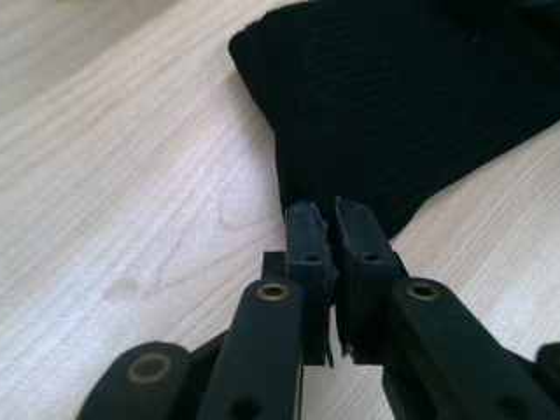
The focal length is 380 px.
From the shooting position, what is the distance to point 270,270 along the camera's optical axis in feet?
0.281

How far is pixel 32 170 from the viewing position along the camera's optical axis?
0.124 metres

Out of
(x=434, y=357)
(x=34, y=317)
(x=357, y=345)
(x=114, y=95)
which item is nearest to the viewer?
(x=434, y=357)

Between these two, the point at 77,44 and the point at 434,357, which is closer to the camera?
the point at 434,357

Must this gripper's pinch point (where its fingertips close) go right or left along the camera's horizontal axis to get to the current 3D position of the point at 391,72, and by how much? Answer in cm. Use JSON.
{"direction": "right", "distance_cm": 2.6}

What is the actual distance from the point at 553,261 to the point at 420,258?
54 millimetres

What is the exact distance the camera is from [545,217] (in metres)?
0.145

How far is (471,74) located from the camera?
0.141m

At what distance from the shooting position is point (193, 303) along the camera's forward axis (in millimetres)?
120

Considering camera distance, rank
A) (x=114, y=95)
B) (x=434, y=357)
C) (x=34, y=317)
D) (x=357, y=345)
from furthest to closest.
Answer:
(x=114, y=95) → (x=34, y=317) → (x=357, y=345) → (x=434, y=357)

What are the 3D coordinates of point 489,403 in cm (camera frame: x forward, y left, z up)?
(4.6, -2.6, -2.4)

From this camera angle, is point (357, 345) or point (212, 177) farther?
point (212, 177)

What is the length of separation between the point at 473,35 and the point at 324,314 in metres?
0.135

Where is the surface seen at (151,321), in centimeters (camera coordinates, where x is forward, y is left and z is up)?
(11.7, 4.0, -3.4)

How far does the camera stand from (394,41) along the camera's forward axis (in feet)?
0.445

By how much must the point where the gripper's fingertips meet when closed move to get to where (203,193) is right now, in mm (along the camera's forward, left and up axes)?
(16, 38, 13)

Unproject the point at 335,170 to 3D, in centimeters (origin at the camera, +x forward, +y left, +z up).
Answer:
(10.8, -1.6, 1.1)

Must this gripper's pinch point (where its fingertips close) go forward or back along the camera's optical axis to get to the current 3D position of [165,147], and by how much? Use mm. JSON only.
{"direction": "forward", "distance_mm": 18}

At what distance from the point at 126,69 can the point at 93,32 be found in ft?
0.063

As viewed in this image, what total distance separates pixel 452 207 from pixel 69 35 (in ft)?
0.503

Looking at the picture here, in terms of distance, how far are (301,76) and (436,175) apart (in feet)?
0.176

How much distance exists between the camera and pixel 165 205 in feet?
0.416

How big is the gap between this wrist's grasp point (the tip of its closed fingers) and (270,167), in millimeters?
35

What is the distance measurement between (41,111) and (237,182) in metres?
0.070

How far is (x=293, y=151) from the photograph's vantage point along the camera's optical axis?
0.355 ft

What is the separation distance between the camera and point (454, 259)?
135 mm
